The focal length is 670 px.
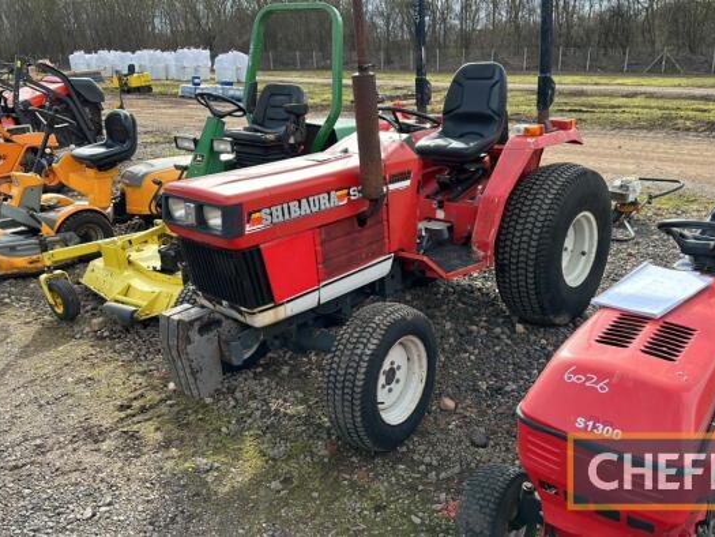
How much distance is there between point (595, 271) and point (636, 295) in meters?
2.19

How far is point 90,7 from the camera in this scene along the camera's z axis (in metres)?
42.3

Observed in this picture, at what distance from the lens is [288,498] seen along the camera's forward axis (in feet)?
9.54

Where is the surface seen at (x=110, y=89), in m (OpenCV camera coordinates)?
(-9.34, -6.81, 26.12)

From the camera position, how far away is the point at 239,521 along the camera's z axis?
2794mm

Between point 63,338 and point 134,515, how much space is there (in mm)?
2168

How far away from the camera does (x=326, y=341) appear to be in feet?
11.0

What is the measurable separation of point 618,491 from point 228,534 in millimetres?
1591

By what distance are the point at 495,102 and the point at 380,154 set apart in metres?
1.33

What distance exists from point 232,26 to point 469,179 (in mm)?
37880

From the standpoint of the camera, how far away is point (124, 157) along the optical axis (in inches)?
266

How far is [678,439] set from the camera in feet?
5.94

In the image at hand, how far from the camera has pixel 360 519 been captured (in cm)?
274

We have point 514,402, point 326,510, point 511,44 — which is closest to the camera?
point 326,510

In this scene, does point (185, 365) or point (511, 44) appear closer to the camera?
point (185, 365)

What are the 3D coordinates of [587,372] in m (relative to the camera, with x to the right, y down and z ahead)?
(0.70, 0.32, 2.00)

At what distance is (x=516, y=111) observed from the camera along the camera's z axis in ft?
48.3

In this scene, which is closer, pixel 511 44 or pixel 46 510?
pixel 46 510

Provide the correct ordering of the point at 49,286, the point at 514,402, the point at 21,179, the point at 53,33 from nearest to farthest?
the point at 514,402 < the point at 49,286 < the point at 21,179 < the point at 53,33

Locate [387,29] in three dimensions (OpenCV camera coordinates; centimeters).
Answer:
(162, -1279, 3581)

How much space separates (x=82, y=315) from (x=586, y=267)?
3.60 m

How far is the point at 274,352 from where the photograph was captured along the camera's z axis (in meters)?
4.14

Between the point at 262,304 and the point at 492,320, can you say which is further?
the point at 492,320
